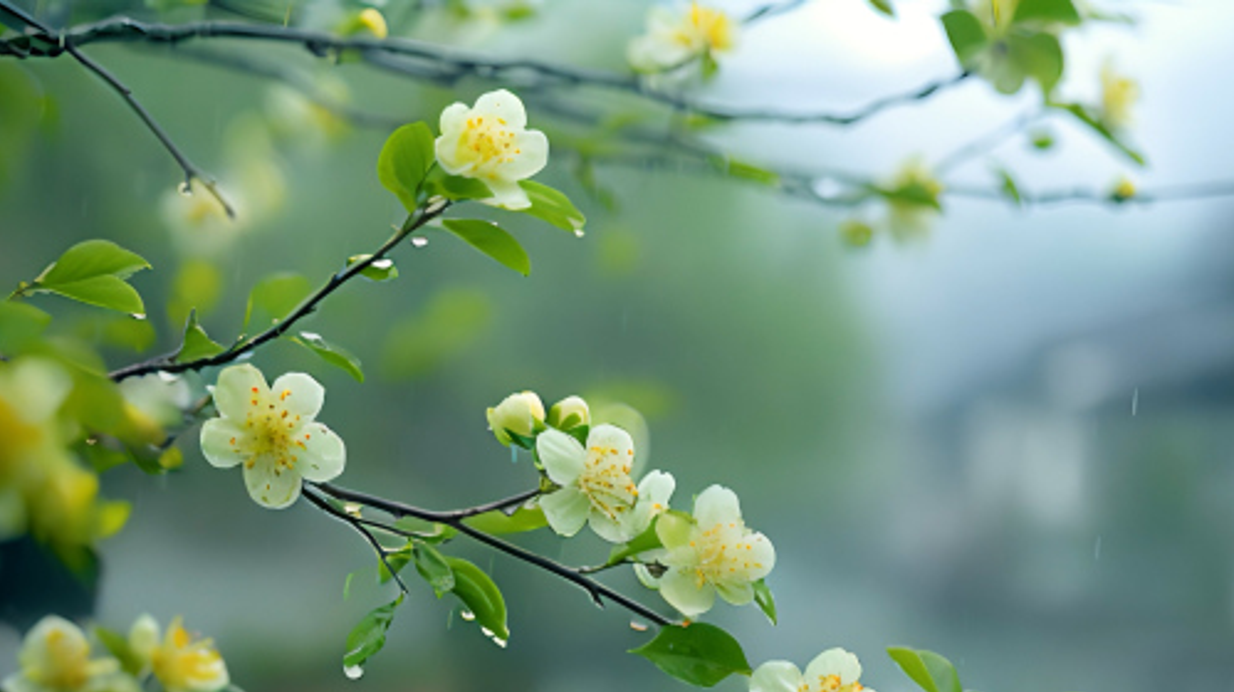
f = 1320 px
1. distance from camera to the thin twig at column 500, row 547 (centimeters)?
Approx. 29.3cm.
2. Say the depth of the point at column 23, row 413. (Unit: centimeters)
Approx. 18.6cm.
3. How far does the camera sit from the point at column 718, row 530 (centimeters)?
Approx. 27.9cm.
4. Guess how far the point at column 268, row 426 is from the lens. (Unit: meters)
Approx. 0.278m.
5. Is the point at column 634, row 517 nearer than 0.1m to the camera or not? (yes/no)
No.
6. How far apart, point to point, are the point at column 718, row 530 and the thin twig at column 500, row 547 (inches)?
Approx. 2.0in.
